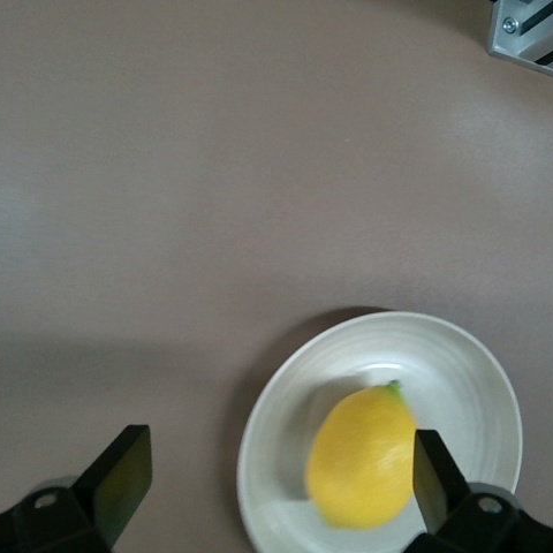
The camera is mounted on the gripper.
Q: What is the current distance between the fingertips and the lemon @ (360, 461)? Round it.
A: 9 centimetres
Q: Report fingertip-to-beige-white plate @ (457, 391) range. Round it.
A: 19 centimetres
